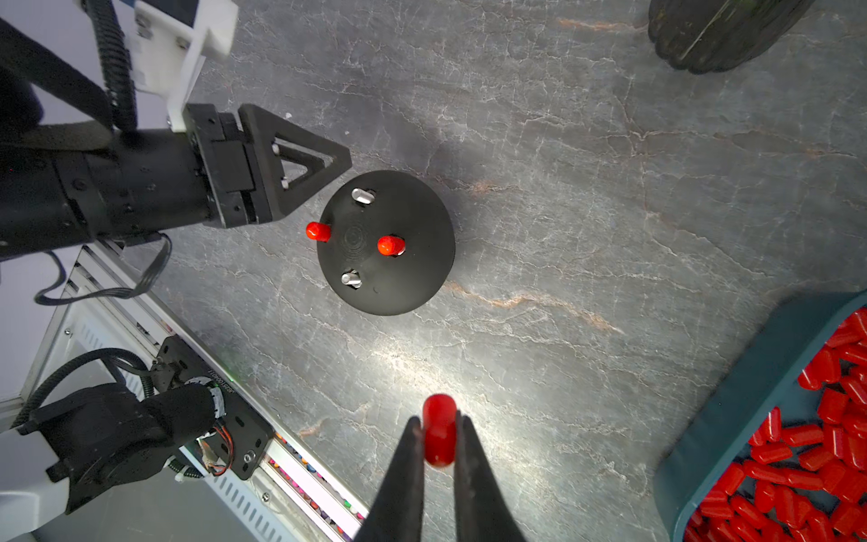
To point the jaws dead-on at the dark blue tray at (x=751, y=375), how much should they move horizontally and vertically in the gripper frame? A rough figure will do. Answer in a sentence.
Aligning the claw with the dark blue tray at (x=751, y=375) in the gripper's own frame takes 0.24 m right and 0.08 m down.
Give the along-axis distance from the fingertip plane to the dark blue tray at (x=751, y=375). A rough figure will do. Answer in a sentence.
The remaining forward travel before the fingers are even with the dark blue tray is 0.11 m.
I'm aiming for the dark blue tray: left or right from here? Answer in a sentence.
With respect to the fingers, the dark blue tray is located on the right.
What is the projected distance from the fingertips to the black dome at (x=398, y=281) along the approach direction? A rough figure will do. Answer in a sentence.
Projected onto the approach axis, the distance from the fingertips to the black dome comes to 0.13 m.
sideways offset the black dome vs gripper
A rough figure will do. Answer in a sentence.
The side-to-side move that centers the gripper on the black dome is 0.03 m left.
